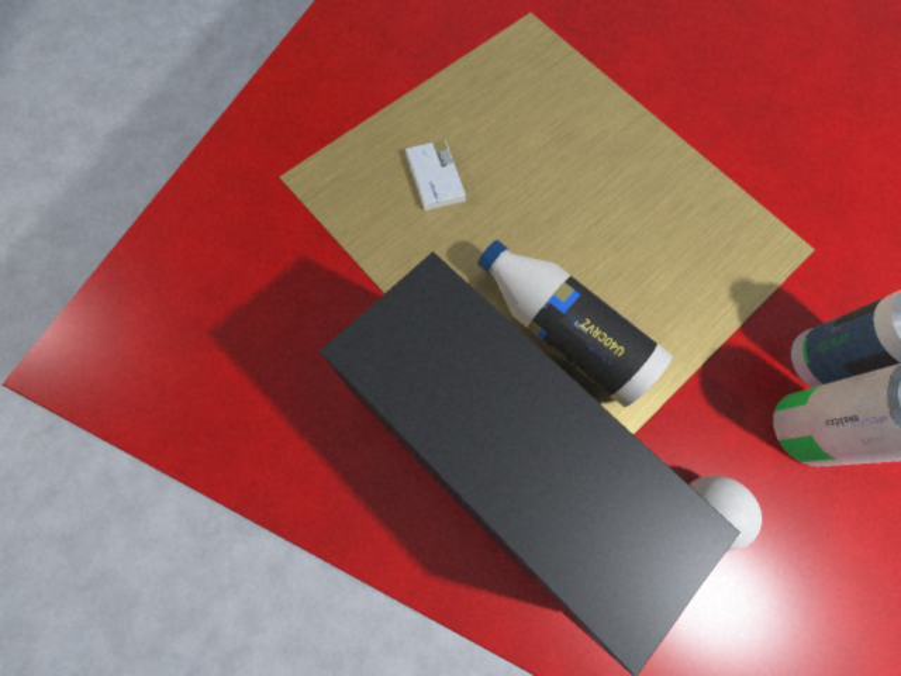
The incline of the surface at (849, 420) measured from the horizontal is 90°.
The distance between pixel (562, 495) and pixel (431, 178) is 13.3 in.
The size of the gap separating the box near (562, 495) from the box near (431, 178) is 4.7 in.
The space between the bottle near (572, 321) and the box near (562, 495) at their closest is 2.0 in.
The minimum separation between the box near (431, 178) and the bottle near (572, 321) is 2.8 in.
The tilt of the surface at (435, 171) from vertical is 90°.
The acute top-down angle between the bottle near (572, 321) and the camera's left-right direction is 42°.
